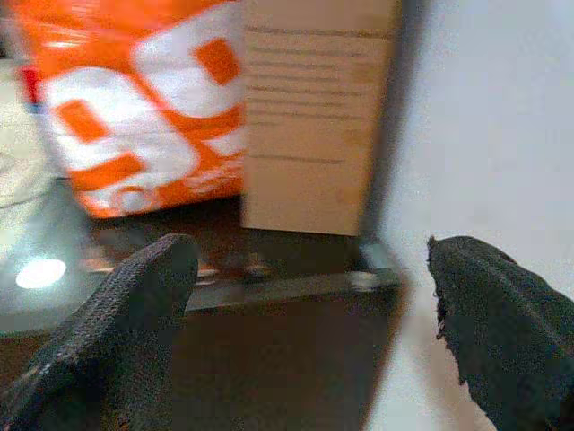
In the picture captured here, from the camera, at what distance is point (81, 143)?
50.4 centimetres

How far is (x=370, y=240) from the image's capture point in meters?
0.559

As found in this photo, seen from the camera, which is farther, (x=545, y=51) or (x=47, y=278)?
(x=47, y=278)

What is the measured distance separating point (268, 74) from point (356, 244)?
10.69 inches

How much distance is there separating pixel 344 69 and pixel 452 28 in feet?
0.397

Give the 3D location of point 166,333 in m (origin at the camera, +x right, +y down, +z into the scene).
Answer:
(-0.026, 0.027, 0.080)

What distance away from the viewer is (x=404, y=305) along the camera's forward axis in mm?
527

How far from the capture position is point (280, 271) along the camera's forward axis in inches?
19.06

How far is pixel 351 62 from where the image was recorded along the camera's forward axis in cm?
42.5

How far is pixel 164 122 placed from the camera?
1.657ft

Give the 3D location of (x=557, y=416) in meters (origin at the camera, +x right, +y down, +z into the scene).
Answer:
(0.044, 0.033, 0.058)

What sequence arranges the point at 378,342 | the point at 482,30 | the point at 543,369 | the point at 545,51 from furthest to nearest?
the point at 378,342, the point at 482,30, the point at 545,51, the point at 543,369

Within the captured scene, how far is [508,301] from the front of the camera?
2.77 inches

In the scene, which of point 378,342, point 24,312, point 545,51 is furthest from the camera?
point 378,342

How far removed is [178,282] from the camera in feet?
0.290

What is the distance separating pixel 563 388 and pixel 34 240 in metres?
0.623

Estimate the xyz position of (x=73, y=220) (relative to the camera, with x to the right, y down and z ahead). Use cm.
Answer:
(-33.0, 1.3, 56.6)

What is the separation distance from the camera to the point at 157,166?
0.531m

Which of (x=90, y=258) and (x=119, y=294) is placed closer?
(x=119, y=294)

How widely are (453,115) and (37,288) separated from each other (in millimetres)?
533

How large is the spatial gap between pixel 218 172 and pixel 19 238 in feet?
1.004

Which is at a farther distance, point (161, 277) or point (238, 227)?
point (238, 227)

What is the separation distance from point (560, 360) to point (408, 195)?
45.4 cm
